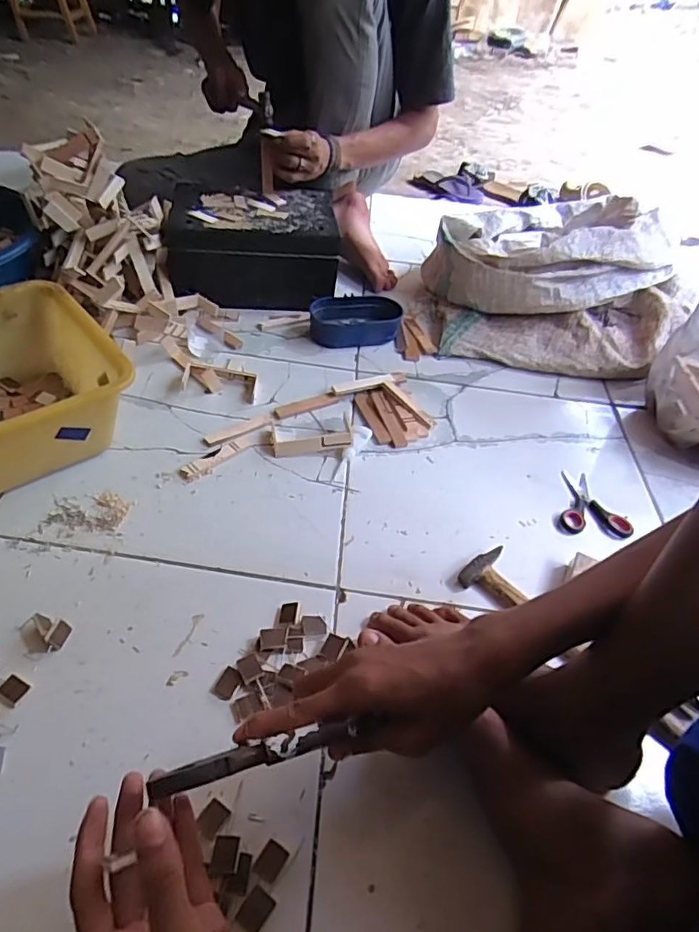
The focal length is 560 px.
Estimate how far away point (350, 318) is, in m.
0.91
